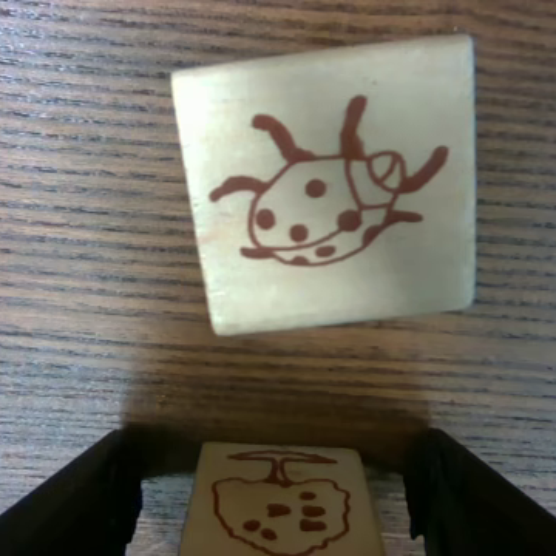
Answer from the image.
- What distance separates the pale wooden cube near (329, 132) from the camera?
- That's 5 cm.
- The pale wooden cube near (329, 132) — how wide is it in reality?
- roughly 3 cm
